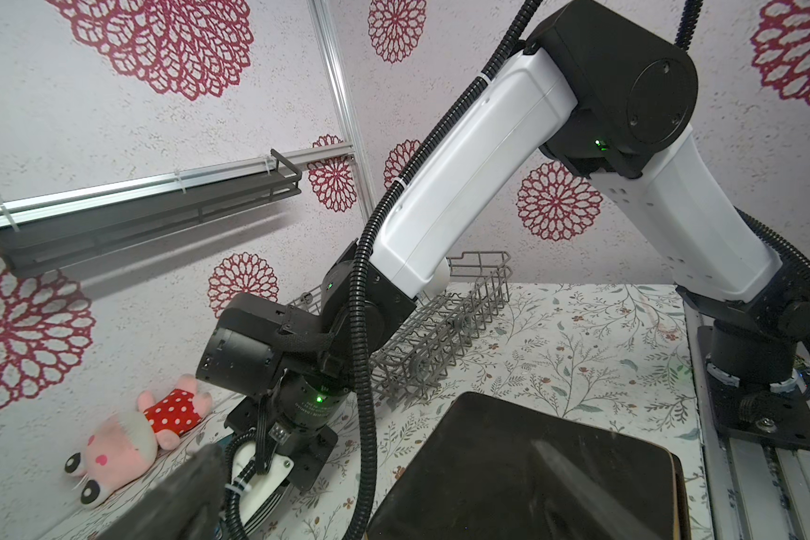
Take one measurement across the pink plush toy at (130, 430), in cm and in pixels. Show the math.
Physical span: about 9.4 cm
Edge pixels: (117, 414), (154, 459)
Span in the image = sqrt((154 - 117)^2 + (459 - 414)^2) = 58 px
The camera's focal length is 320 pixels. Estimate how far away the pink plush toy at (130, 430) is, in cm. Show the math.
Depth = focal length * physical span / span in the image = 320 * 9.4 / 58 = 51.9 cm
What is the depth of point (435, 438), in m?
0.360
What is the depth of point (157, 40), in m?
0.600
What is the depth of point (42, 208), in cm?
47.2
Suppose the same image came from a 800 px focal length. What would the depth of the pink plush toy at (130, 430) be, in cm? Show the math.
Depth = focal length * physical span / span in the image = 800 * 9.4 / 58 = 129.7 cm
